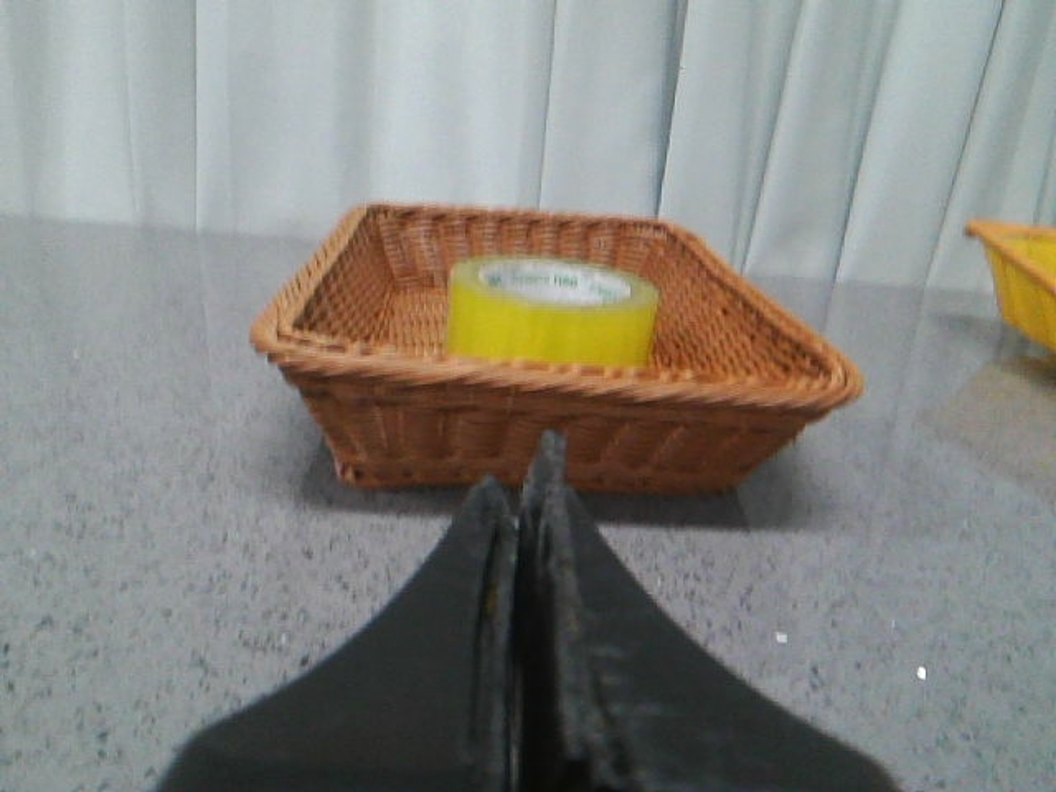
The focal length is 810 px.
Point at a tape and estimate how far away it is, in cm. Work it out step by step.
Location: (553, 307)
Opposite edges: (449, 305), (655, 317)
Size in the image = sqrt((655 - 449)**2 + (317 - 305)**2) = 206 px
Real size ~ 10.5 cm
Depth = focal length * real size / size in the image = 810 * 10.5 / 206 = 41.3 cm
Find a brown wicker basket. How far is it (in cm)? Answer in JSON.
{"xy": [398, 377], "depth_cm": 28.6}
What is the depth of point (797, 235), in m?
0.803
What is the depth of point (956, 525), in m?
0.353
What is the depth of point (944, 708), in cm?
24.3
